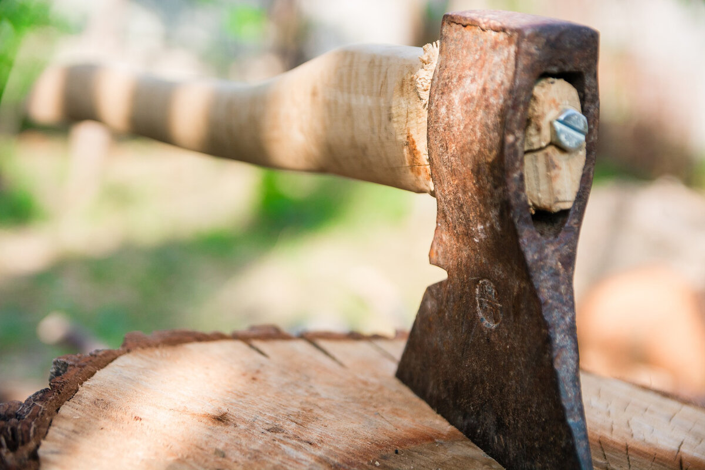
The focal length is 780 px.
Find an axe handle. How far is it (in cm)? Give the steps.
Pixel: (271, 113)
Endpoints: (31, 98), (426, 121)
Size in the image = √((426 − 31)² + (121 − 98)²) = 396 px
Actual size ≈ 17.8 cm
Distance = focal length × actual size / size in the image = 780 × 17.8 / 396 = 35.1 cm
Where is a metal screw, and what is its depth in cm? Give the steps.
Pixel: (568, 130)
Endpoints: (563, 149), (574, 110)
Size in the image = √((574 − 563)² + (149 − 110)²) = 41 px
Actual size ≈ 1.4 cm
Distance = focal length × actual size / size in the image = 780 × 1.4 / 41 = 26.6 cm
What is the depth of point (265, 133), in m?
0.366
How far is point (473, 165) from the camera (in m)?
0.273
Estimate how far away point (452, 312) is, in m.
0.298
